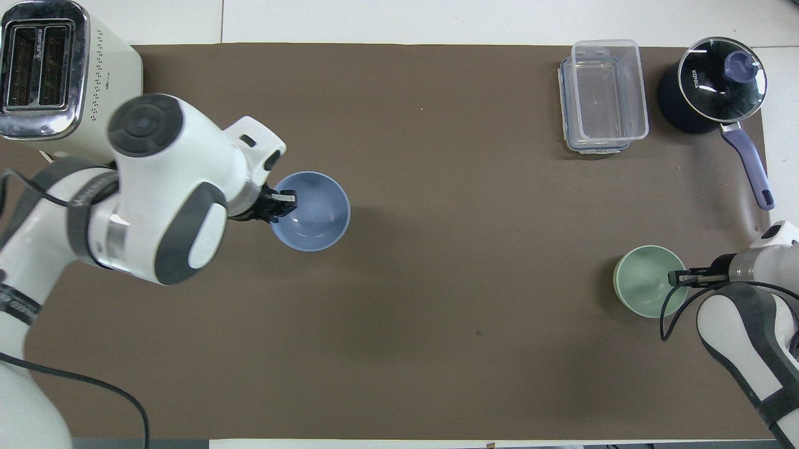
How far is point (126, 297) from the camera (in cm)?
84.4
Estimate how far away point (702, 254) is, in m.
0.847
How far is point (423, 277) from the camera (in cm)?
84.3
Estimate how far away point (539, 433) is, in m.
0.814
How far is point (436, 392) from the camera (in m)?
0.820
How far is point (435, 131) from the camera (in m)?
0.881
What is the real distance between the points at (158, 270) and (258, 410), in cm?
52.1
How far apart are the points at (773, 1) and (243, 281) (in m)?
1.259
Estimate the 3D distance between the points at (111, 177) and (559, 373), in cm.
78.9
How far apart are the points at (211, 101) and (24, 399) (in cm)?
68.4
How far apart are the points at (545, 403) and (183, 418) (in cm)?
69.1
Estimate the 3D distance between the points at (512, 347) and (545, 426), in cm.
15.8
